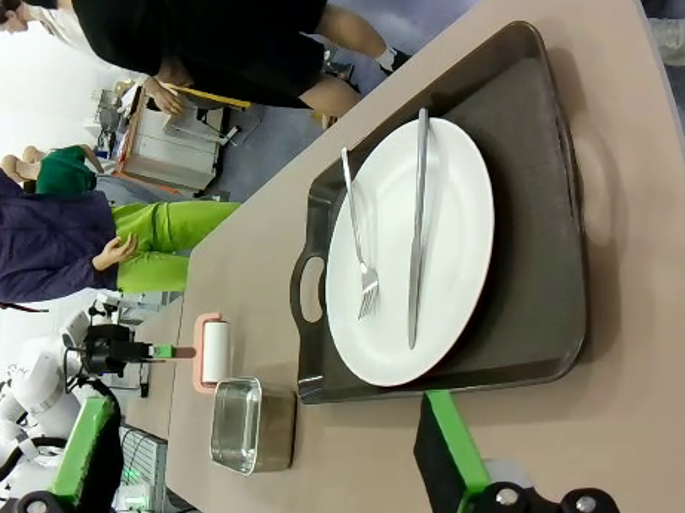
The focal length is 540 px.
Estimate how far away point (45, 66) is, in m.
4.646
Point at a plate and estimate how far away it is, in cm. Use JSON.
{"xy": [456, 256], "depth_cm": 43.6}
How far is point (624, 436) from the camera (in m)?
0.275
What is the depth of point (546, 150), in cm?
37.7
